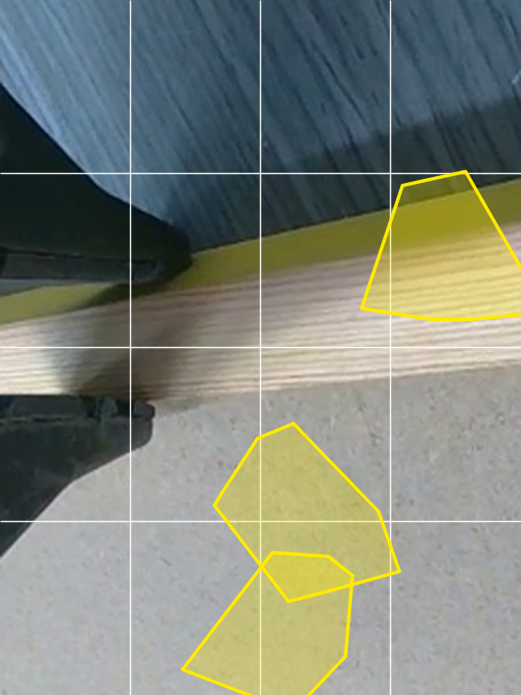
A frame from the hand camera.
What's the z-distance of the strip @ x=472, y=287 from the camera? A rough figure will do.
0.12 meters
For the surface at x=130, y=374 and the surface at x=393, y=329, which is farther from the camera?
The surface at x=130, y=374
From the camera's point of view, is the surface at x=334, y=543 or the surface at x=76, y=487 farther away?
The surface at x=76, y=487
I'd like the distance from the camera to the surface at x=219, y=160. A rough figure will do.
0.14 meters
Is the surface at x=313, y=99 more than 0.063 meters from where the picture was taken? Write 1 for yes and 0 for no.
1
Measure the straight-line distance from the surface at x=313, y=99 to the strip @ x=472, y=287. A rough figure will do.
0.03 meters
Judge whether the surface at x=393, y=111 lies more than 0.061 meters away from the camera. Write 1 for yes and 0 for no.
1
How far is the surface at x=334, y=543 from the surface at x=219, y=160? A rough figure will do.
0.06 meters
